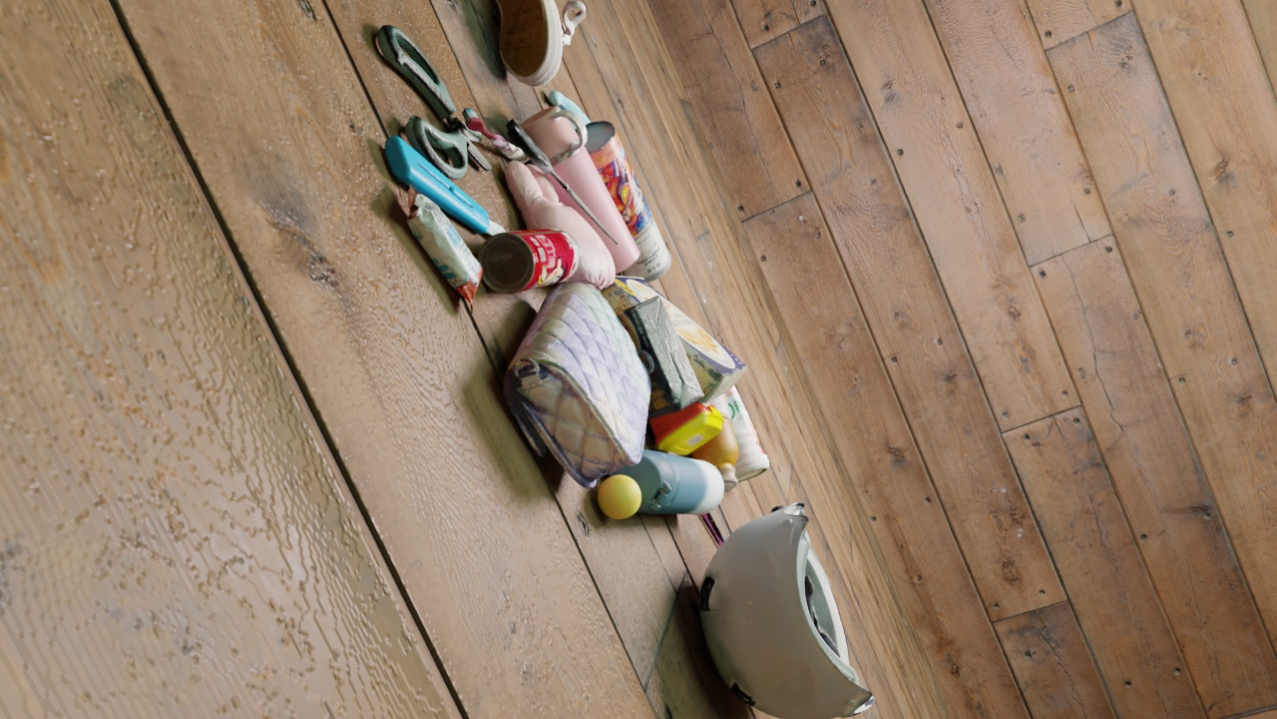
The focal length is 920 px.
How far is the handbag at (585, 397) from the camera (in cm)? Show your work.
Edge pixels: (578, 281), (580, 485)
Physical span parallel to the image plane: about 18.0 cm
Span in the image = sqrt((580 - 578)^2 + (485 - 281)^2) = 204 px
Distance = focal length * physical span / span in the image = 920 * 18.0 / 204 = 81.2 cm
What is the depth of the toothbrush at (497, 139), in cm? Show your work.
Edge pixels: (463, 110), (525, 161)
Physical span parallel to the image plane: about 8.1 cm
Span in the image = sqrt((525 - 463)^2 + (161 - 110)^2) = 80 px
Distance = focal length * physical span / span in the image = 920 * 8.1 / 80 = 93.2 cm
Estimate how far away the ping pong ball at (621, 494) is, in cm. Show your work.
Edge pixels: (595, 497), (642, 497)
Physical span parallel to the image plane: about 4.2 cm
Span in the image = 642 - 595 = 47 px
Distance = focal length * physical span / span in the image = 920 * 4.2 / 47 = 82.2 cm
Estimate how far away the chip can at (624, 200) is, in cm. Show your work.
Edge pixels: (604, 121), (652, 281)
Physical span parallel to the image plane: about 21.2 cm
Span in the image = sqrt((652 - 604)^2 + (281 - 121)^2) = 167 px
Distance = focal length * physical span / span in the image = 920 * 21.2 / 167 = 116.8 cm
